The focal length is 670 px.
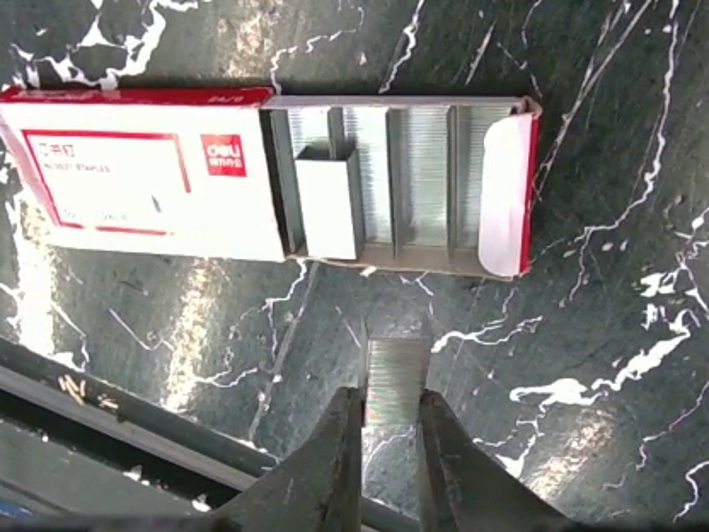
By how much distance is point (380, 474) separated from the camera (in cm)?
21.7

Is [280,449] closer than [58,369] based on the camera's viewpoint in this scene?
Yes

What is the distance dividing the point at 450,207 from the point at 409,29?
0.039m

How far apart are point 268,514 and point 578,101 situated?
104mm

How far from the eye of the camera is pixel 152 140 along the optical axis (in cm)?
15.8

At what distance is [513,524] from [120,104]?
0.128 m

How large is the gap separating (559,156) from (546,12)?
30 millimetres

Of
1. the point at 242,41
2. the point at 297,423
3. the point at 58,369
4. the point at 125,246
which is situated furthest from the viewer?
the point at 58,369

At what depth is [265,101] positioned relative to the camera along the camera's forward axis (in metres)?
0.151

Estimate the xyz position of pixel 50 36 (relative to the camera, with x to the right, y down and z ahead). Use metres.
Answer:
(-0.071, -0.053, 0.165)

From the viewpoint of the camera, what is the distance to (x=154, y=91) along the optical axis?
16.2cm

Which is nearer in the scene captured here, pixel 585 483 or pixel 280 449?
pixel 585 483

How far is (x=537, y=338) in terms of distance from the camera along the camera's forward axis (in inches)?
6.74

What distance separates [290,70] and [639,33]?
0.239 ft

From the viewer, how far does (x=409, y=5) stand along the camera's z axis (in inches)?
5.43

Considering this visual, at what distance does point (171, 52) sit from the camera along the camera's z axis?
15.8 centimetres

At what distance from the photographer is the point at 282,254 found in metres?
0.165

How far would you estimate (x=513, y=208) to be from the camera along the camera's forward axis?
142mm

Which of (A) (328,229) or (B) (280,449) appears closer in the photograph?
(A) (328,229)

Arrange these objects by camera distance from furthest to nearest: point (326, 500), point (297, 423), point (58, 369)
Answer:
point (58, 369), point (297, 423), point (326, 500)

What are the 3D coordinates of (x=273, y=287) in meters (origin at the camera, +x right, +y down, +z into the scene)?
(-0.022, 0.006, 0.187)

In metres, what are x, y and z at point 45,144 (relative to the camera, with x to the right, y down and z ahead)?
(-0.074, -0.029, 0.168)

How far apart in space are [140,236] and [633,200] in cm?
11.9
